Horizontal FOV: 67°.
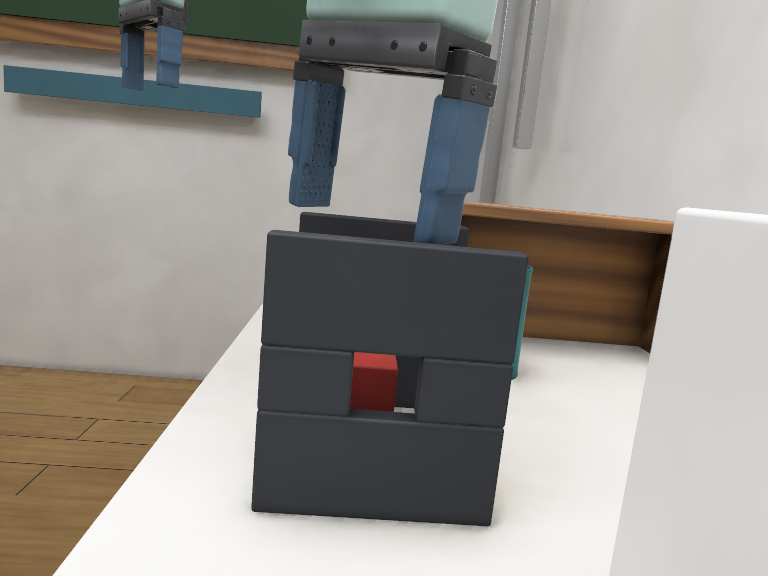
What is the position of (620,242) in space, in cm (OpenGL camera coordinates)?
(29.5, 5.7, -72.5)

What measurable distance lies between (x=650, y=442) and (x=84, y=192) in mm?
2449

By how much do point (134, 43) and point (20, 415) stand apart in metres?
1.589

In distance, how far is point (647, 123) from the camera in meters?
1.024

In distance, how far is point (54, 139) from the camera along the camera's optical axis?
2194 millimetres

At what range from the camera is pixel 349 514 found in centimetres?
31.0

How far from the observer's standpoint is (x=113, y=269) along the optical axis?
2294 millimetres

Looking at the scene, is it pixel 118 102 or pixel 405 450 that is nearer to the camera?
pixel 405 450

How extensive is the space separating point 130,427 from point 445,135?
1.929 metres

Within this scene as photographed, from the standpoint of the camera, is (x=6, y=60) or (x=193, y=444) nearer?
(x=193, y=444)

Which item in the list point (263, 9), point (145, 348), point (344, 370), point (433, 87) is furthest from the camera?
point (145, 348)

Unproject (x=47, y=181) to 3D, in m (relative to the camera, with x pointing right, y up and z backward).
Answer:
(-1.289, 0.408, -2.222)

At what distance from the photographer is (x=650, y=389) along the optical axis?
15.6 cm

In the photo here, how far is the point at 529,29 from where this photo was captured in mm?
1531

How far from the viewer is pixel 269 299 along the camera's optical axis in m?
0.287

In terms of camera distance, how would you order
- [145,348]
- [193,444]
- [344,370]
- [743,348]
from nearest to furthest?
[743,348] < [344,370] < [193,444] < [145,348]

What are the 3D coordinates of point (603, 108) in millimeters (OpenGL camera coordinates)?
(462, 377, -1219)

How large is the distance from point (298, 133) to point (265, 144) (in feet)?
6.492

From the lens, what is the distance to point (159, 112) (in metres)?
2.192

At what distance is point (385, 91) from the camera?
2.211m

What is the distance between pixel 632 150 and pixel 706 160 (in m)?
0.243

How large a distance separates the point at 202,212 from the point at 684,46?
70.68 inches

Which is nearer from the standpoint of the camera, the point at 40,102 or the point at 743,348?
the point at 743,348
